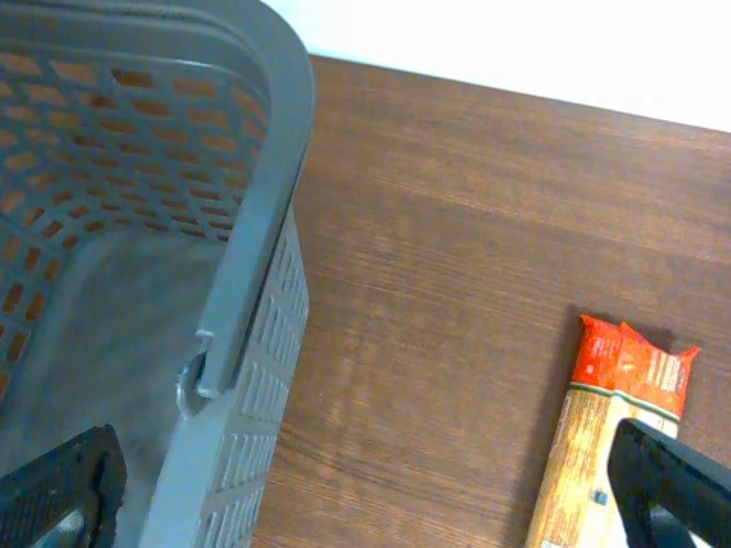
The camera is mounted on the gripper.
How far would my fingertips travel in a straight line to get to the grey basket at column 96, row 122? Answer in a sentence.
The gap between the jaw tips and the grey basket at column 96, row 122 is about 31.2 cm.
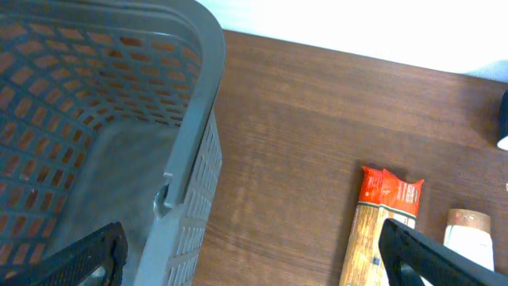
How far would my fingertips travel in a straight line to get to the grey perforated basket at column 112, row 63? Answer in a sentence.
The gap between the jaw tips and the grey perforated basket at column 112, row 63 is about 30.5 cm.
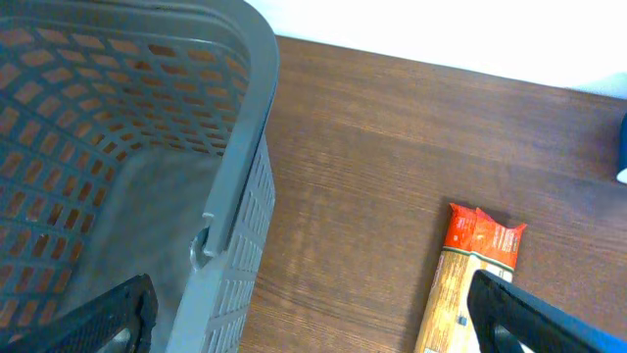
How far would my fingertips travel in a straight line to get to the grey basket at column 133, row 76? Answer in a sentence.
The gap between the jaw tips and the grey basket at column 133, row 76 is about 31.4 cm.
